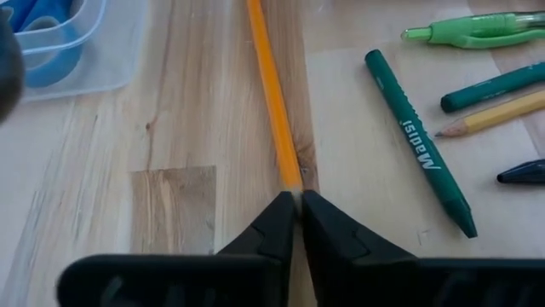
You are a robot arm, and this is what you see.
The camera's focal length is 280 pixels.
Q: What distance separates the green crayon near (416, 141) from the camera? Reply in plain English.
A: I'd say 11.1 cm.
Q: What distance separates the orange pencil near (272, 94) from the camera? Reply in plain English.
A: I'd say 13.0 cm.
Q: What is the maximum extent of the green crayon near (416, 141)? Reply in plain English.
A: It's about 8.8 cm long.
